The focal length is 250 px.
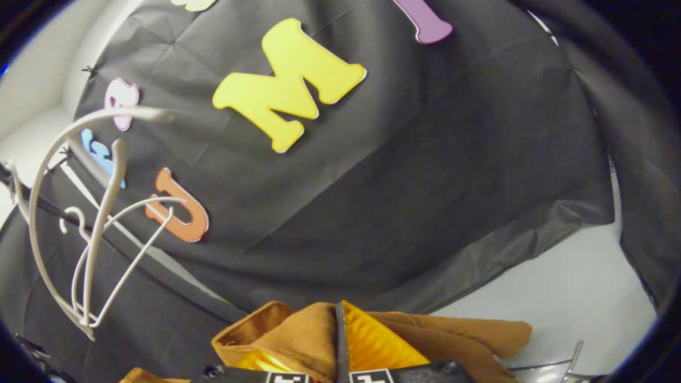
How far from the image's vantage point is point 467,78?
23.31 inches

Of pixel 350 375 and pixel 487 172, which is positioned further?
pixel 487 172

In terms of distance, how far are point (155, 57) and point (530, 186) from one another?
1487 mm

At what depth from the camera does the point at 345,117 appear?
64.2 cm

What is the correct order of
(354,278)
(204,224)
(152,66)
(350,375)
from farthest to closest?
(354,278) > (204,224) > (152,66) > (350,375)

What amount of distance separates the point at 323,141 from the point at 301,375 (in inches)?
25.75

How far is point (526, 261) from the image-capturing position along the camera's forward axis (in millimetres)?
859

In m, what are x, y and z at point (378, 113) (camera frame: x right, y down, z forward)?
(0.106, -0.245, 0.635)

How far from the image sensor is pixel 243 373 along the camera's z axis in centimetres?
5.7

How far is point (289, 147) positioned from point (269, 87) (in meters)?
0.21

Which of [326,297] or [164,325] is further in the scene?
[326,297]

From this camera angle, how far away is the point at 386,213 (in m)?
0.80

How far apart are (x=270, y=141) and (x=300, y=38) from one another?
0.35m

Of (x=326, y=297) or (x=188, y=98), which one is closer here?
(x=188, y=98)

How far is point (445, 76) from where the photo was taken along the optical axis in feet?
1.94

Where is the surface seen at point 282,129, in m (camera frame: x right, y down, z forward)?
(-0.159, -0.200, 0.646)

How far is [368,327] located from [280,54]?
0.69m

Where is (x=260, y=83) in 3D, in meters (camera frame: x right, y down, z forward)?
(-0.210, -0.339, 0.582)

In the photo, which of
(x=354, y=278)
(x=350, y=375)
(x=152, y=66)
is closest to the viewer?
(x=350, y=375)

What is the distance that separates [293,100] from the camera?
2.000 ft

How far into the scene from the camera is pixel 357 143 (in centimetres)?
67.7

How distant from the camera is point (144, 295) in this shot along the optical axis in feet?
1.85

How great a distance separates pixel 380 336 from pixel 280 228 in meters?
0.74
